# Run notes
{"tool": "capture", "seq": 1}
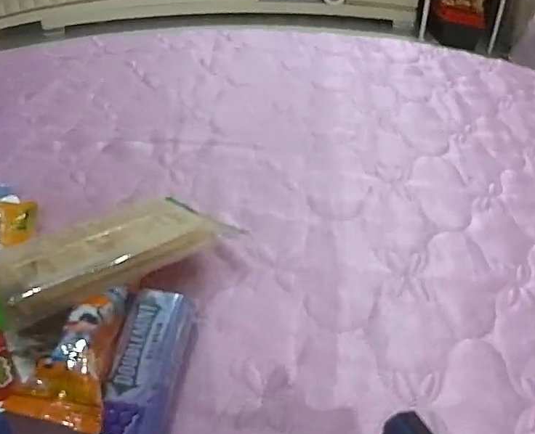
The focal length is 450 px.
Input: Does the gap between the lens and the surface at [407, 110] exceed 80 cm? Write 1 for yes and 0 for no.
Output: 0
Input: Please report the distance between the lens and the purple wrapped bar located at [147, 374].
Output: The depth is 17.3 cm.
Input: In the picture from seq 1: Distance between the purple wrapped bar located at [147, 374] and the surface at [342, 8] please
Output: ~154.2 cm
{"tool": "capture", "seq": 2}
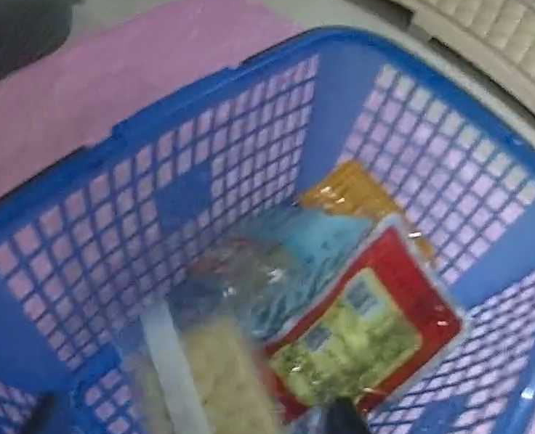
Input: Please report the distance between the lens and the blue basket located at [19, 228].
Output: 12.9 cm or so.
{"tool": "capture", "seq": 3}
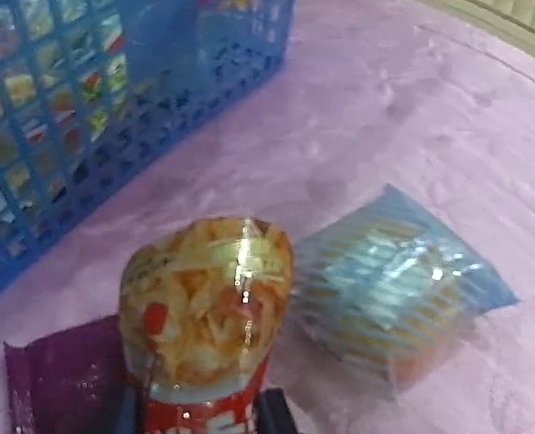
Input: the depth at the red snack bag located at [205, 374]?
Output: The depth is 10.1 cm.
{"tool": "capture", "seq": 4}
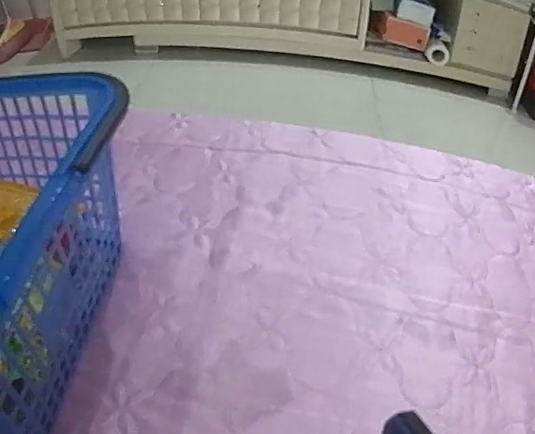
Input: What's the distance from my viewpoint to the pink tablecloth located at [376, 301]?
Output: Estimated at 28.5 cm.
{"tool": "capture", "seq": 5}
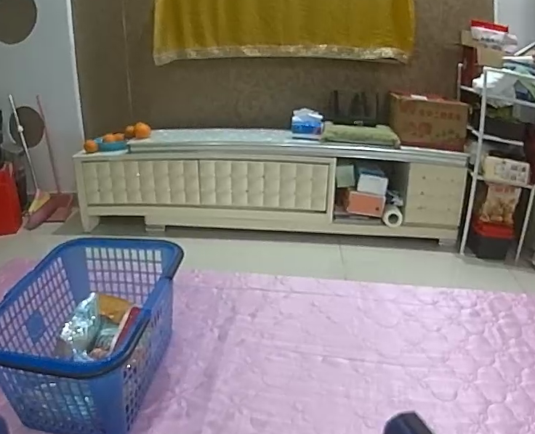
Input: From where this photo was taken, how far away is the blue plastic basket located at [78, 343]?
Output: About 45.6 cm from the camera.
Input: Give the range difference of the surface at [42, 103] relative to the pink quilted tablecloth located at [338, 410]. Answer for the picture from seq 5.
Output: Looks like 156.6 cm.
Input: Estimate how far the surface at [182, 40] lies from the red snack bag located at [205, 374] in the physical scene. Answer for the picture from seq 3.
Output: Around 12.0 cm.
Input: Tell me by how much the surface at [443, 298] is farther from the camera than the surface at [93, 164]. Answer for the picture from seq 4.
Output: 10.1 cm.
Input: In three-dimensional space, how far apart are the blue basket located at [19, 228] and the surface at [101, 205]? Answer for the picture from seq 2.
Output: Close to 3.8 cm.
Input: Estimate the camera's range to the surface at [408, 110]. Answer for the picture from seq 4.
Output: Depth: 131.1 cm.
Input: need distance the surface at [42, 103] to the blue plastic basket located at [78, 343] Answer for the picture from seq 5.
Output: Close to 194.8 cm.
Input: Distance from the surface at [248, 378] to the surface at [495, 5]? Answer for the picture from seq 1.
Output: About 163.9 cm apart.
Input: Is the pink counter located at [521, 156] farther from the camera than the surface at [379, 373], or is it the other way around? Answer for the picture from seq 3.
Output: The pink counter located at [521, 156] is more distant.
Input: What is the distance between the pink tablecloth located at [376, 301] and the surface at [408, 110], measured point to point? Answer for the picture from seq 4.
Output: The distance is about 115.8 cm.
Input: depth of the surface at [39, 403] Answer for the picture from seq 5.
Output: 35.7 cm, roughly.
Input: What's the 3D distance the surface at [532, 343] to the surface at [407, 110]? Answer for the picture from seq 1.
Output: They're about 21.0 cm apart.
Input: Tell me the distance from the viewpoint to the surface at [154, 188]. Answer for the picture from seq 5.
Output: 182.8 cm.
